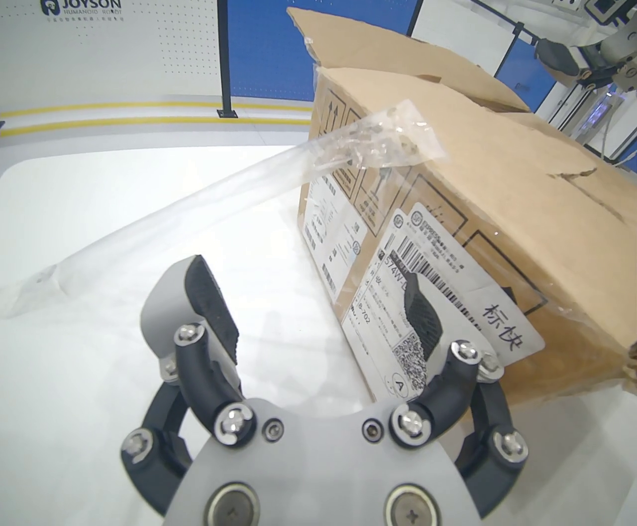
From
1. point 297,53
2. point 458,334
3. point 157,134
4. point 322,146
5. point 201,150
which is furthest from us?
point 297,53

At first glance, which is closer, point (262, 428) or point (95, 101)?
point (262, 428)

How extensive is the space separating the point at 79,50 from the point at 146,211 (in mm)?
2043

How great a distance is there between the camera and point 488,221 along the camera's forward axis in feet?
0.273

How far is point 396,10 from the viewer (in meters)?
1.696

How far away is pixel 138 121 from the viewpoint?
1559 mm

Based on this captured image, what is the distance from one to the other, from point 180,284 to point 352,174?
121 mm

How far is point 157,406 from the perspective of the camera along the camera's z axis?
0.075m

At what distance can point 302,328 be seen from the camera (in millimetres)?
215

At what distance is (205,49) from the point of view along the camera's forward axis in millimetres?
1528

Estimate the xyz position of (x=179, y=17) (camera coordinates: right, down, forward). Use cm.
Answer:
(-90.6, -152.8, 134.3)

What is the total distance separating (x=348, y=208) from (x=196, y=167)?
0.278 meters

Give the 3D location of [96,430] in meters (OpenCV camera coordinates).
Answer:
(-0.148, 0.108, 0.141)

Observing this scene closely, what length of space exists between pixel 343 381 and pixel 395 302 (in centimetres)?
9.6

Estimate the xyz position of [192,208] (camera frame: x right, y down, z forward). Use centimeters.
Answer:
(-7.5, -3.1, 13.3)

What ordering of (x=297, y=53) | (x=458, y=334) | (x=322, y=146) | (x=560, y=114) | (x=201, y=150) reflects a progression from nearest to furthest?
(x=458, y=334) → (x=322, y=146) → (x=201, y=150) → (x=297, y=53) → (x=560, y=114)

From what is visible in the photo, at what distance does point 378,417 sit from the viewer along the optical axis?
2.34 inches

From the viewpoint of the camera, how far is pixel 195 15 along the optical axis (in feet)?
4.474

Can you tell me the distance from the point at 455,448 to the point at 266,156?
0.434m

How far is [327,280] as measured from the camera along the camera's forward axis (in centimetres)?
23.0

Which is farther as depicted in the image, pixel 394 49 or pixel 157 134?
pixel 157 134

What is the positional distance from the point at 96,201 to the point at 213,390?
318 mm

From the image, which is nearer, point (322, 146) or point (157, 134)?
point (322, 146)
